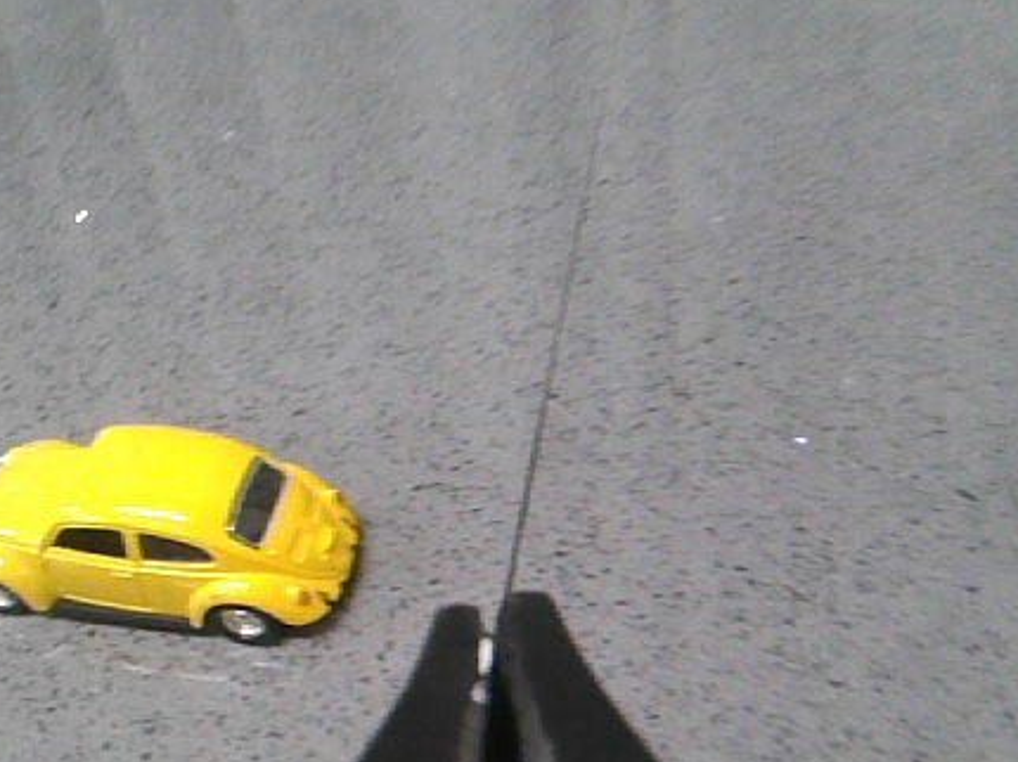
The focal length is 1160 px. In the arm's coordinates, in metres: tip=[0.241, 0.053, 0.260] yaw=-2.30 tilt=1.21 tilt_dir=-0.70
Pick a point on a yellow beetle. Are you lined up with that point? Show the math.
Yellow beetle: pixel (152, 521)
Where the gripper would land if lowered vertically: below the picture
Offset right in the picture ≈ -0.094 m
Offset up in the picture ≈ 0.124 m
Picture right, in the arm's axes = (cos(yaw), sin(yaw)) = (cos(-2.30), sin(-2.30)) = (-0.666, -0.746)
Picture up, in the arm's axes = (-sin(yaw), cos(yaw)) = (0.746, -0.666)
Move = offset right × picture right + offset up × picture up = -0.094 × (-0.666, -0.746) + 0.124 × (0.746, -0.666) = (0.155, -0.012) m
New position = tip + move = (0.241, 0.053) + (0.155, -0.012) = (0.396, 0.041) m
Distance to move = √(0.155² + (-0.012)²) = 0.155 m
Lined up (within 0.02 m)? 0.155 ≥ 0.02, so no
